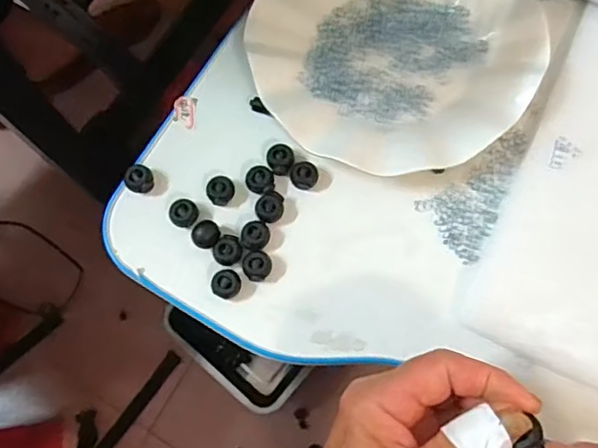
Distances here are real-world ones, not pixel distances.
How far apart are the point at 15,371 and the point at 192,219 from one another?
0.826 m

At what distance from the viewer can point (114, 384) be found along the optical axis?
981 mm

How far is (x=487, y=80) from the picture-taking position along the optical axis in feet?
1.199

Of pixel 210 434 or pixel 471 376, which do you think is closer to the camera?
pixel 471 376

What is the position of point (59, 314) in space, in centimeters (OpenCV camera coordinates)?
(-43.4, 16.4, 102.6)

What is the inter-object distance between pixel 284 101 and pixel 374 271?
12.2 centimetres

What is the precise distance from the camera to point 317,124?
362 millimetres

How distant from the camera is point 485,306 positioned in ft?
1.119

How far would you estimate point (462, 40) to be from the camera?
37.7 cm

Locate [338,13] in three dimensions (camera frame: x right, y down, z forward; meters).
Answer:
(0.028, -0.149, 0.399)

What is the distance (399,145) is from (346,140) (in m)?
0.033

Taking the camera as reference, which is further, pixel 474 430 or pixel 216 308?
pixel 216 308

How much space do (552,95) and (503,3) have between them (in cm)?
6.9

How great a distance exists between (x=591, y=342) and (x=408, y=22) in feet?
0.768

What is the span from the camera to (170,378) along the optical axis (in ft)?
3.222

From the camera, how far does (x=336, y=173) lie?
36.8 centimetres

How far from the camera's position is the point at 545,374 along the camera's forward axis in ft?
1.093

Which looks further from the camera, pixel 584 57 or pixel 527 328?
pixel 584 57

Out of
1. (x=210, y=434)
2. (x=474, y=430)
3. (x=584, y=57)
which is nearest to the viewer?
(x=474, y=430)

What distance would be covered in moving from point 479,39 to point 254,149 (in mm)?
166

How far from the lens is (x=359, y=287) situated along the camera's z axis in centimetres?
34.5

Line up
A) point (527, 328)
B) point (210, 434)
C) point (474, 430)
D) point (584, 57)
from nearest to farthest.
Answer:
point (474, 430) < point (527, 328) < point (584, 57) < point (210, 434)

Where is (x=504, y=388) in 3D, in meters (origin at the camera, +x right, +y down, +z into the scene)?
(0.095, 0.076, 0.261)
